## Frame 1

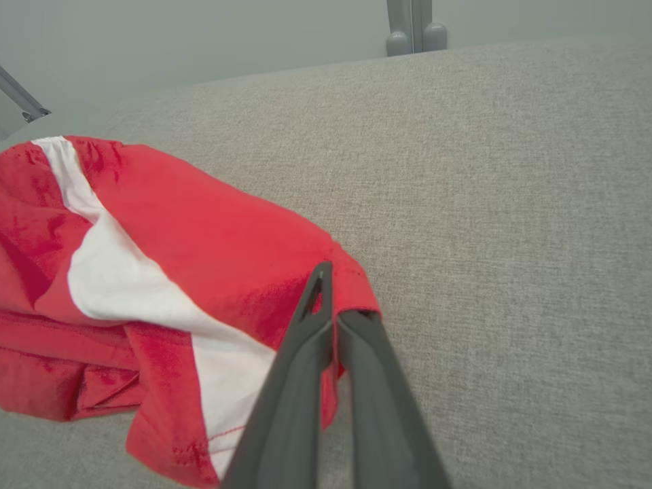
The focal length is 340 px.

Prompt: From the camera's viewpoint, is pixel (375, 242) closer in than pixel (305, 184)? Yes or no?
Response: yes

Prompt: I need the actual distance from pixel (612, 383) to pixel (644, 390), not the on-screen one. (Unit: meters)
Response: 0.011 metres

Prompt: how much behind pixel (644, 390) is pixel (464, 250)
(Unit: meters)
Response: 0.046 metres

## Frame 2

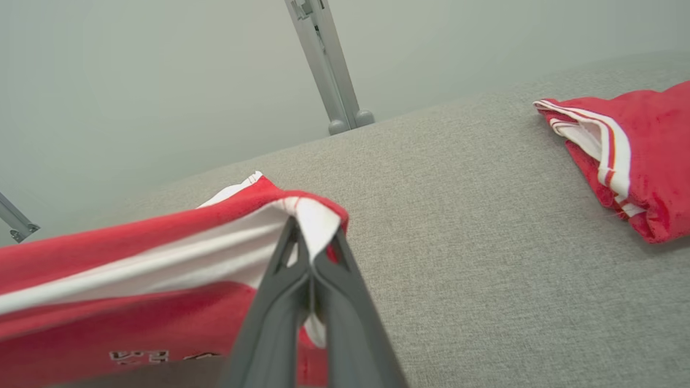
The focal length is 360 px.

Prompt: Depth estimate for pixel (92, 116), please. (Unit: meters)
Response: 0.751 metres

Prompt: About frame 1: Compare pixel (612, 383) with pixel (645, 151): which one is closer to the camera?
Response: pixel (612, 383)

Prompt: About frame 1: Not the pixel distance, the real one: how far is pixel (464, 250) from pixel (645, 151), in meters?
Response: 0.114 metres

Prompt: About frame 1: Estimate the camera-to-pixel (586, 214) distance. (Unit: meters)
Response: 0.162 metres

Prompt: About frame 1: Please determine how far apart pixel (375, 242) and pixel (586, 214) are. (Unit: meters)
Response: 0.104 metres

